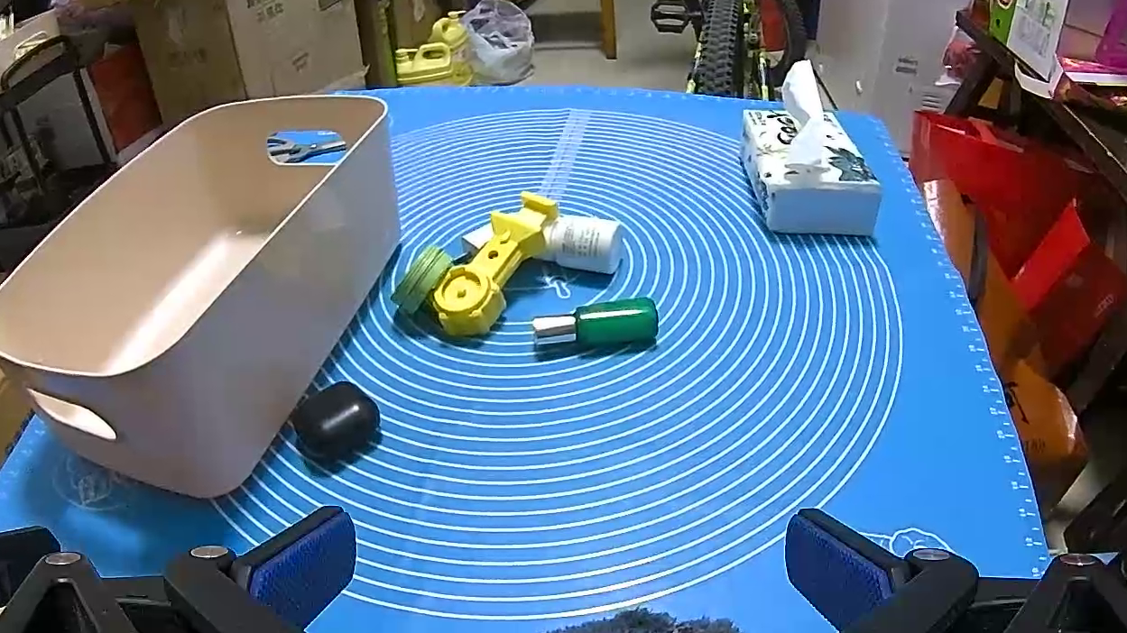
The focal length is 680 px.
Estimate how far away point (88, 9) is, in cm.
78.8
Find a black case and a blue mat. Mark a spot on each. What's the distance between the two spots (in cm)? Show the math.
Black case: at (335, 417), depth ≈ 35.4 cm
Blue mat: at (675, 430), depth ≈ 37.3 cm
Offset across the image ≈ 18.8 cm
Depth offset = 37.3 − 35.4 = 1.9 cm
Distance = √(offset across the image² + depth offset²) = √(18.8² + 1.9²) = 18.9 cm
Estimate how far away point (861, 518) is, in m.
0.326
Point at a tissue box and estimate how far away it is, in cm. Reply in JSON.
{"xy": [818, 177], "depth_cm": 47.6}
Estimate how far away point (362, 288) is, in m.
0.441
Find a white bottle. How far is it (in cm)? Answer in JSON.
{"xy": [582, 244], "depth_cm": 45.4}
